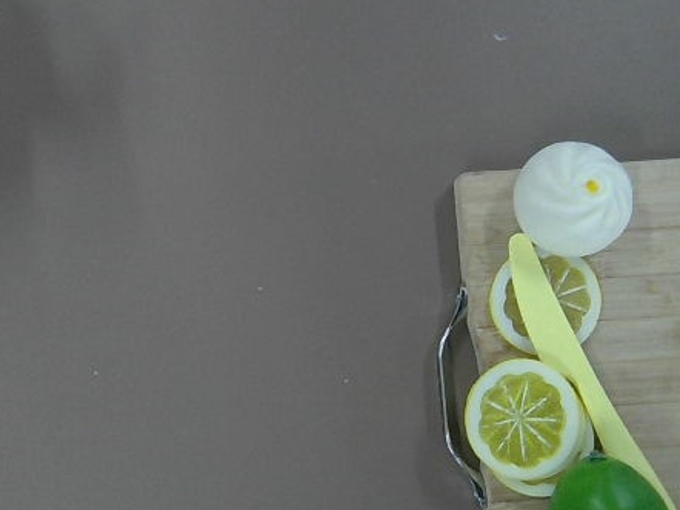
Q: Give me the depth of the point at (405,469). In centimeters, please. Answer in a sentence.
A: It's roughly 39 centimeters from the lens.
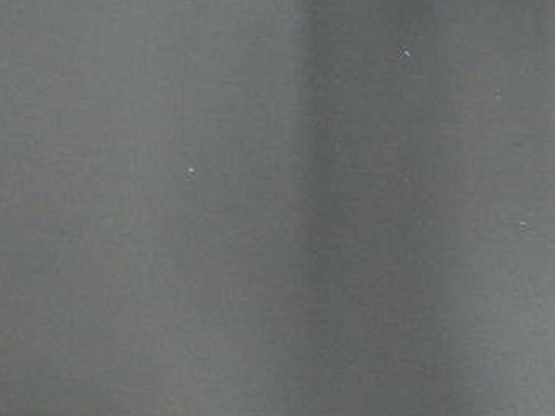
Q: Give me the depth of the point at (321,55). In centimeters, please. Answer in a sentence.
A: It's roughly 35 centimeters from the lens.
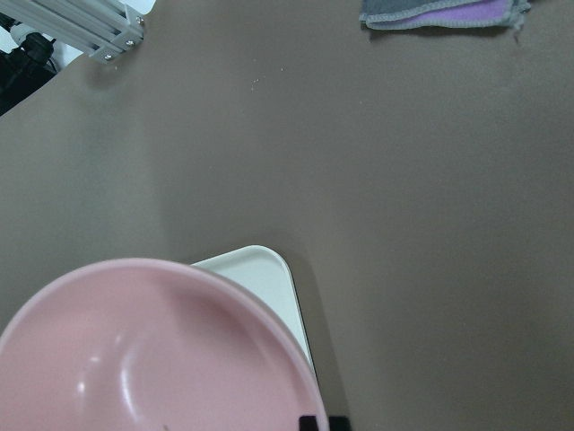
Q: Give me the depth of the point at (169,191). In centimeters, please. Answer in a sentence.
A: It's roughly 43 centimeters from the lens.
